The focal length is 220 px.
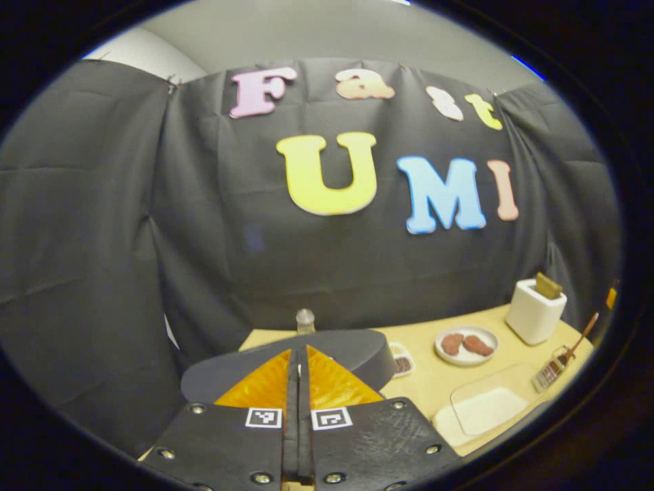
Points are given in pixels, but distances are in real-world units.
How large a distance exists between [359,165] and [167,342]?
3.346 ft

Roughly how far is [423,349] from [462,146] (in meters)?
0.910

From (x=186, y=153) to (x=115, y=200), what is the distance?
347 mm

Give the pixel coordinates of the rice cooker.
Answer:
(352, 350)

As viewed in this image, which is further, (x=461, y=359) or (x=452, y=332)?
(x=452, y=332)

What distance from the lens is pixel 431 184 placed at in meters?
0.737

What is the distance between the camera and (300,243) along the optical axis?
725 millimetres

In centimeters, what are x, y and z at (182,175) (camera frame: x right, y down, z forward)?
(-52.1, -30.2, 63.8)

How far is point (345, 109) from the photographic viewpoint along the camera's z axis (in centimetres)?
71.6

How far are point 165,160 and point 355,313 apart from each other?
1006 mm

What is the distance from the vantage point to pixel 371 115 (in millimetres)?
717

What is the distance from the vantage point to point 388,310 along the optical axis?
2.548 ft

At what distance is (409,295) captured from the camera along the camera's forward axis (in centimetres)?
77.4

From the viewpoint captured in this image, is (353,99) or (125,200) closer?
(125,200)

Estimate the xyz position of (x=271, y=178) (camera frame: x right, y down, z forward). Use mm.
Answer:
(-187, -267, 707)

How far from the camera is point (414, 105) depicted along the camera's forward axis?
694mm

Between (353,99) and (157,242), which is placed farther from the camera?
(353,99)

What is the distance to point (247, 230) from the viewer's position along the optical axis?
2.299 feet
